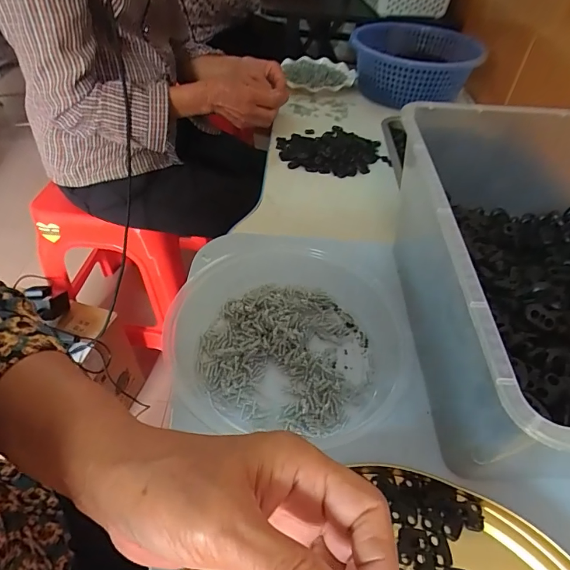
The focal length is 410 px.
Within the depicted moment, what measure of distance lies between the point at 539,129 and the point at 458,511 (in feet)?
1.113

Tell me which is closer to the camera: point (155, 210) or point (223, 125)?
point (155, 210)

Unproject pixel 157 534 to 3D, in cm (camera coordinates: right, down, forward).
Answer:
(-4.9, 9.5, 15.6)

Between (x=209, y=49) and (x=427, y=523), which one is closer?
(x=427, y=523)

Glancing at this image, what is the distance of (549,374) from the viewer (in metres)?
0.223

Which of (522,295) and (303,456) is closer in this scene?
(303,456)

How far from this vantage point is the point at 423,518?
0.274 m

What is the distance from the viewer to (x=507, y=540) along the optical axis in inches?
10.55

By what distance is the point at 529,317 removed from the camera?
27.4 cm

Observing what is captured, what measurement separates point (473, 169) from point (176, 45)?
666 mm

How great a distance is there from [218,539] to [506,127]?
40.4cm

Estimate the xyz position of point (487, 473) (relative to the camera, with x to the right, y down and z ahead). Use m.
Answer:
(0.142, 0.132, 0.286)

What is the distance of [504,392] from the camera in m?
0.186

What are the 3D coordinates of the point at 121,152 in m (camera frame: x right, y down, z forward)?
(-0.295, -0.240, 0.738)

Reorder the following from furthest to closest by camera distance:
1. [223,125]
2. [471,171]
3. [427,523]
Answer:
[223,125], [471,171], [427,523]

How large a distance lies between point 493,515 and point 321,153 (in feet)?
1.815

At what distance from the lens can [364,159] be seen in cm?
70.0

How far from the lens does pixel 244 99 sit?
68.7 cm

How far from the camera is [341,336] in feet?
1.211

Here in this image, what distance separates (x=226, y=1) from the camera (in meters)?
1.160

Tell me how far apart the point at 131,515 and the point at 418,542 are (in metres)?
0.195

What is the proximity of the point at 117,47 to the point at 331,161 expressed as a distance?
0.393 m

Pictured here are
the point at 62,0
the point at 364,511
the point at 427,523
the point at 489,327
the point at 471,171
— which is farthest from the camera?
the point at 62,0
